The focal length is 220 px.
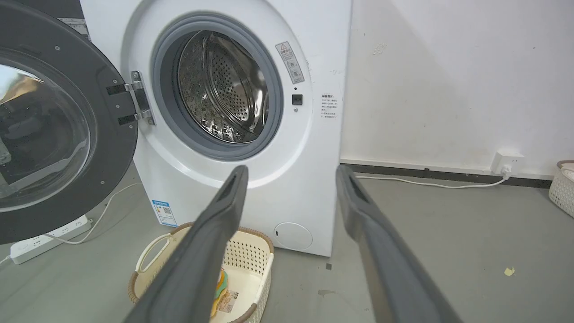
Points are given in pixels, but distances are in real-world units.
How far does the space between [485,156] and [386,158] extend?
1.297 feet

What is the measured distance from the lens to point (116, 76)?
1.634ft

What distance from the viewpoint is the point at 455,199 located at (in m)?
0.873

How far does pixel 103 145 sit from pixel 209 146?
24.1 cm

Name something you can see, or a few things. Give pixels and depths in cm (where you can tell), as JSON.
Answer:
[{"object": "door", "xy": [111, 135], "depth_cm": 51.6}, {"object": "white power strip", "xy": [49, 236]}]

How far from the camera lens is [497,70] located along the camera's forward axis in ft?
2.478

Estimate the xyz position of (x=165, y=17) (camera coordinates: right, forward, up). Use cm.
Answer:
(-25.6, 46.0, 30.0)

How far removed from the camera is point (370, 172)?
1.067m

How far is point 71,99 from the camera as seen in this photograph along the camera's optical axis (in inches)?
16.56

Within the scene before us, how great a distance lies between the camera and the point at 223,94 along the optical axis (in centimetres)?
83.2

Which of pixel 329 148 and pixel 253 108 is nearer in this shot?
pixel 329 148

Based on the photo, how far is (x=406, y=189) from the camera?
37.62 inches

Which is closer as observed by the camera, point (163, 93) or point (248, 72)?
point (163, 93)

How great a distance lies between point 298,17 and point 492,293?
809 millimetres

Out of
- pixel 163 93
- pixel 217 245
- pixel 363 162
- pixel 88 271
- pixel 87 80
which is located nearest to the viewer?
pixel 217 245

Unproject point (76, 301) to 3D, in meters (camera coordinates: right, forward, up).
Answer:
(-0.577, 0.571, -0.396)

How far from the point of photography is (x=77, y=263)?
2.250 feet

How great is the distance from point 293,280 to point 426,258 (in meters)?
0.404
